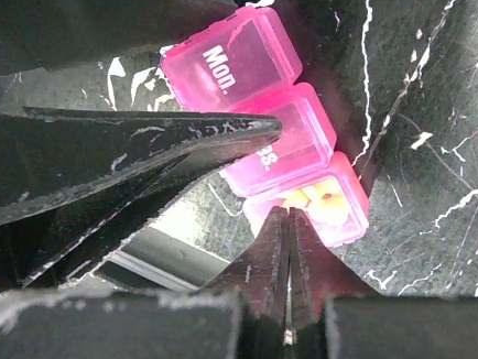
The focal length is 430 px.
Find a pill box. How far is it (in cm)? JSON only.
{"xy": [241, 57], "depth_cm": 13.4}
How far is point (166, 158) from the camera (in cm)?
9.4
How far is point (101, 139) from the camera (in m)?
0.08
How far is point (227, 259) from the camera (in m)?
0.20
